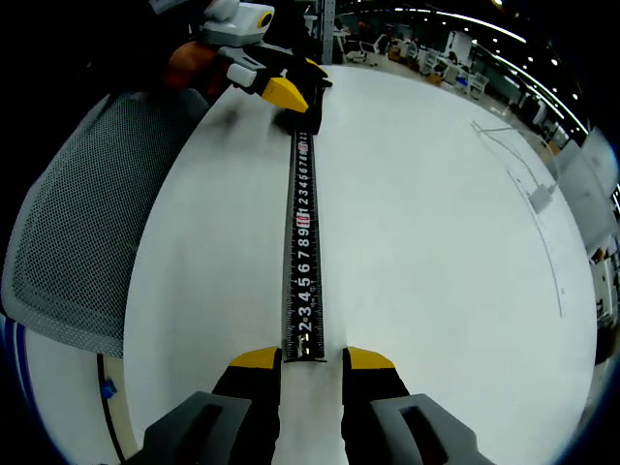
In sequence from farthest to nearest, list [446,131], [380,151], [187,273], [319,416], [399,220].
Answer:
[446,131] → [380,151] → [399,220] → [187,273] → [319,416]

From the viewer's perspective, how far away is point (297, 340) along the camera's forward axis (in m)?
0.117

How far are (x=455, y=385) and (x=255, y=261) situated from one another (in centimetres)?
19.5

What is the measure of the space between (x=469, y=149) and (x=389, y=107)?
0.486 feet

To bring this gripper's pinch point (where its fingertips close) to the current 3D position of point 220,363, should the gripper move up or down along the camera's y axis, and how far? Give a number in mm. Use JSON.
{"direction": "down", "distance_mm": 22}

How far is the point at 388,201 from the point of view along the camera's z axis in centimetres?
17.8

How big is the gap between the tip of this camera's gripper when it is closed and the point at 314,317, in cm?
1.6

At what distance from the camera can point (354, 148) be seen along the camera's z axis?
208 millimetres

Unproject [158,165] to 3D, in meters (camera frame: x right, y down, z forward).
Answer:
(-0.221, -0.116, 0.215)

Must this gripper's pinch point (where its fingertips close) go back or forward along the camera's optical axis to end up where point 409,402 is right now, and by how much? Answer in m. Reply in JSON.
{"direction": "back", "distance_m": 0.076}

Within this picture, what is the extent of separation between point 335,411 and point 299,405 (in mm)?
25

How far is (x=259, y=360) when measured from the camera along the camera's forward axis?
8.1 cm

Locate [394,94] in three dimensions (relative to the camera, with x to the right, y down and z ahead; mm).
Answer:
(159, -295, 296)

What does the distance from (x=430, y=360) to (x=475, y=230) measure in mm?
142

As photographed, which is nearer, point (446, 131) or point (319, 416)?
point (319, 416)

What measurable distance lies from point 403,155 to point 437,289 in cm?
15.6

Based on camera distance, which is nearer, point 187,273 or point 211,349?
point 211,349

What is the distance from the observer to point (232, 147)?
21.7 cm

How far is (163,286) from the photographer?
13.9 cm

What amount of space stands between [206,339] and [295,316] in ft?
0.232

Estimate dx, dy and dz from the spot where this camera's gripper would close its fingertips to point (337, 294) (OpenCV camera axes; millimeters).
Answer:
(13, -28, 17)

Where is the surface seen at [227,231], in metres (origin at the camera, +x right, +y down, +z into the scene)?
(-0.073, -0.013, 0.163)

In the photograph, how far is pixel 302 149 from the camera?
0.208 meters

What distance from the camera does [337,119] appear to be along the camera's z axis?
236 millimetres

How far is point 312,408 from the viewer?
0.349 feet

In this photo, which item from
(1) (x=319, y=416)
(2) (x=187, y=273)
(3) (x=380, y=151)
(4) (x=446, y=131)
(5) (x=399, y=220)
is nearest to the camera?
(1) (x=319, y=416)

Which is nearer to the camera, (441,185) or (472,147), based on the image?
(441,185)
